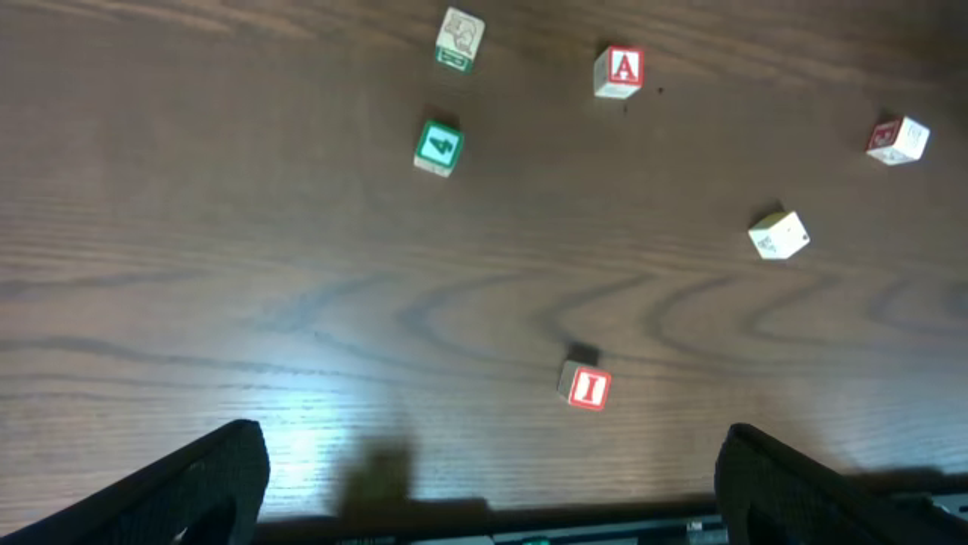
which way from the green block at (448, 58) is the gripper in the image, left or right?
Right
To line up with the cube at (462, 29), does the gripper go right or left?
Left
